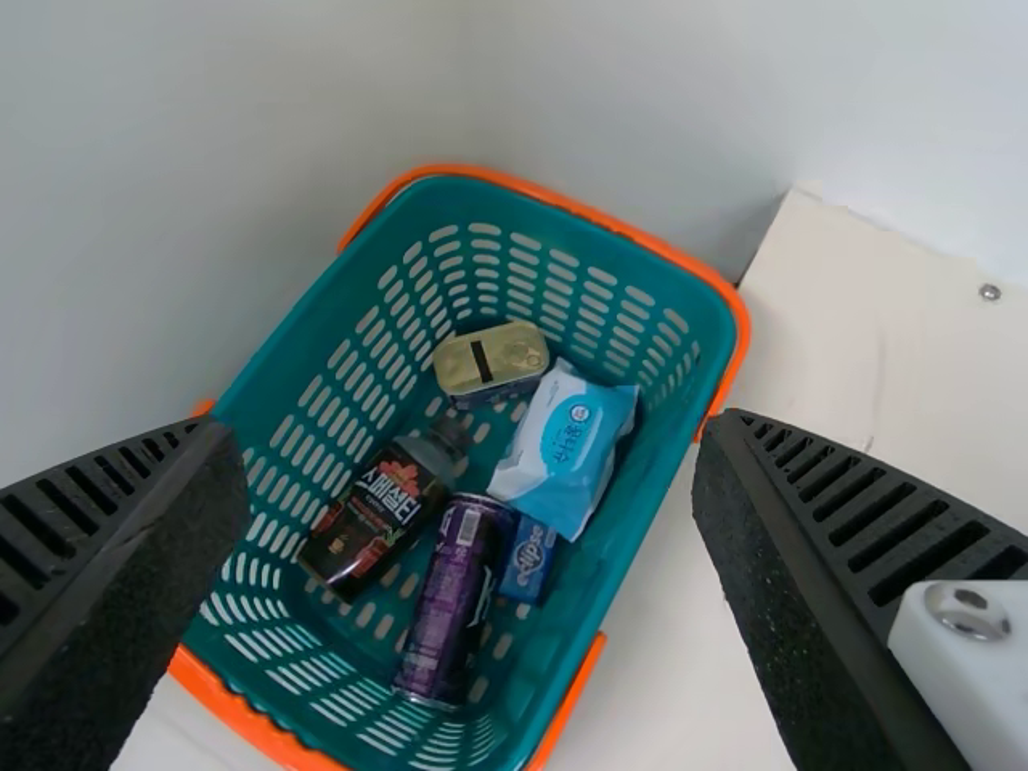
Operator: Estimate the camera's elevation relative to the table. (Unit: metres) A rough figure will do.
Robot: 0.41
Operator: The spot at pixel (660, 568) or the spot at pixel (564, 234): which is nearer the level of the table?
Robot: spot at pixel (660, 568)
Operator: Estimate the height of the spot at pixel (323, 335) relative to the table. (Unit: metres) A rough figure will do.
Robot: 0.03
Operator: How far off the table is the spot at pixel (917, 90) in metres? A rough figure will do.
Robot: 0.12
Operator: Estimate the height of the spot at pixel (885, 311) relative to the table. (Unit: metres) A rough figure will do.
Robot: 0.00
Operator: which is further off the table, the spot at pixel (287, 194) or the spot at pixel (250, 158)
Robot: spot at pixel (250, 158)
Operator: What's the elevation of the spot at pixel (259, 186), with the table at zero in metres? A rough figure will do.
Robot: 0.06
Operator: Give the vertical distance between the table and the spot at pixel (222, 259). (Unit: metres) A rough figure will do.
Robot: 0.04
